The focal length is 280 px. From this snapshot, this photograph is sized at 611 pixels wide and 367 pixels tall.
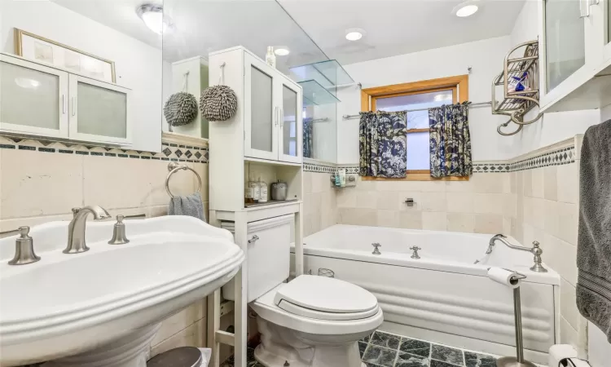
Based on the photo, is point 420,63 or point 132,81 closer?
point 132,81

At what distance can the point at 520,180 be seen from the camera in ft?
7.25

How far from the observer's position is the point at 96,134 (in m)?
0.98

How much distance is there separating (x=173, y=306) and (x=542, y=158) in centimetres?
215

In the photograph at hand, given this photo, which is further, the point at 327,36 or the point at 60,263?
the point at 327,36

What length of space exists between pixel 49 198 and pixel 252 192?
2.81ft

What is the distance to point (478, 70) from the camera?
2.67 metres

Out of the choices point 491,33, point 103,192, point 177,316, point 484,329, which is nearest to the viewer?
point 103,192

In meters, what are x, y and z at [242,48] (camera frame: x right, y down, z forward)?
(-0.30, -0.65, 1.34)

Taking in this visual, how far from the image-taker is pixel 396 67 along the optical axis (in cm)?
297

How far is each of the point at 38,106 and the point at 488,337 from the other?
7.68ft

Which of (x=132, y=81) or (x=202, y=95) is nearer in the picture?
(x=132, y=81)

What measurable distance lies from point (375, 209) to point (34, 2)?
282 centimetres

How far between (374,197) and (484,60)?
65.4 inches

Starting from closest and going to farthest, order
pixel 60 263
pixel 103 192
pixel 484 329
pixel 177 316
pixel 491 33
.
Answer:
pixel 60 263
pixel 103 192
pixel 177 316
pixel 484 329
pixel 491 33

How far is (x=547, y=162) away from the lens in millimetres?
1657

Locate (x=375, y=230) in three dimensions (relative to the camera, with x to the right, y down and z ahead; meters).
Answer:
(0.72, 0.48, 2.90)

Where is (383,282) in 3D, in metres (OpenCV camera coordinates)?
(0.53, 0.68, 1.93)

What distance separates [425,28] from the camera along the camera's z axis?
2.44 m

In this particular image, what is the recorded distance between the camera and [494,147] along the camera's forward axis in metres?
2.63

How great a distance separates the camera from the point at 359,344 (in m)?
1.79

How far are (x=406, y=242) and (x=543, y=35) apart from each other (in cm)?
198

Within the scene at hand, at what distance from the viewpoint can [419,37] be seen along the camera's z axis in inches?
102
